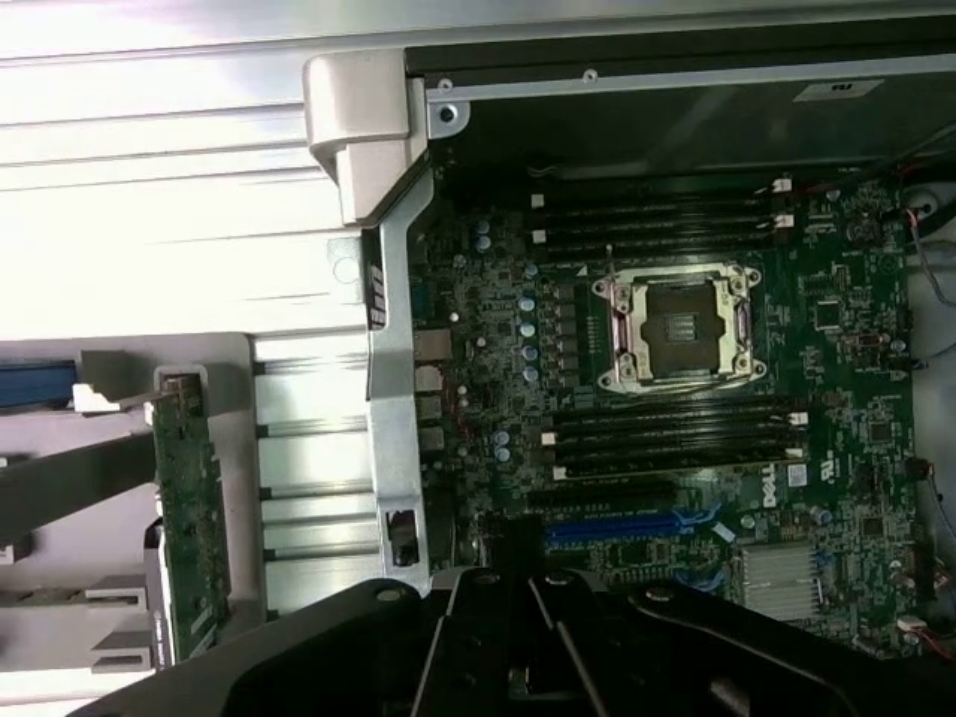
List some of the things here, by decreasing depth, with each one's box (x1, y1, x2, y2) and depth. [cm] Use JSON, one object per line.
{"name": "black RAM slot", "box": [557, 424, 802, 456], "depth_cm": 35.2}
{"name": "blue PCIe slot", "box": [547, 505, 720, 547], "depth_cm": 35.2}
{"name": "black RAM slot", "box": [562, 447, 793, 479], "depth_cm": 35.2}
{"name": "black RAM slot", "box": [553, 396, 805, 427], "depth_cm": 35.2}
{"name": "black RAM slot", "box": [556, 417, 789, 442], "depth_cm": 35.1}
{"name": "green circuit board", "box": [409, 182, 919, 656], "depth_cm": 35.1}
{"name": "silver CPU socket", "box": [592, 263, 766, 394], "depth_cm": 35.0}
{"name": "open metal computer case", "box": [305, 16, 956, 651], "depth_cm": 34.9}
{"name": "black RAM slot", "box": [535, 233, 775, 263], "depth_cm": 34.8}
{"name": "black RAM slot", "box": [545, 218, 775, 249], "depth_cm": 34.8}
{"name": "black RAM slot", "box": [538, 214, 774, 240], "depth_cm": 34.8}
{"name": "black RAM slot", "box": [530, 196, 780, 226], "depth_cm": 34.7}
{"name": "black RAM slot", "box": [554, 435, 802, 466], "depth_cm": 34.7}
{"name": "blue plastic part", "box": [411, 284, 430, 320], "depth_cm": 34.3}
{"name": "black RAM slot", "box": [533, 178, 792, 211], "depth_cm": 34.2}
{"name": "green circuit board", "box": [152, 375, 230, 662], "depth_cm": 31.0}

